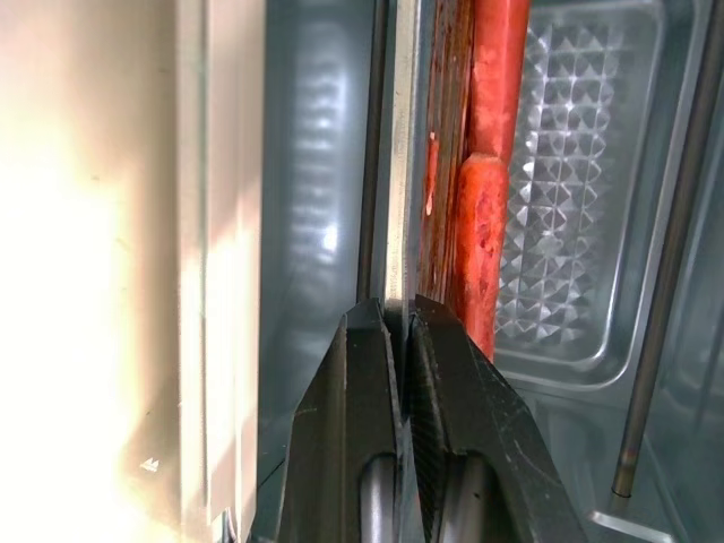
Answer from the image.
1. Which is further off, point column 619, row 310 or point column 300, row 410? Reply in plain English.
Comparing how far point column 619, row 310 and point column 300, row 410 are from the camera, the farther is point column 619, row 310.
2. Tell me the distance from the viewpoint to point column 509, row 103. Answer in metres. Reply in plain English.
The distance from the camera to point column 509, row 103 is 0.131 metres.
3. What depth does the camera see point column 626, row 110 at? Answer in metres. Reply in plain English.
The photo places point column 626, row 110 at a depth of 0.262 metres.
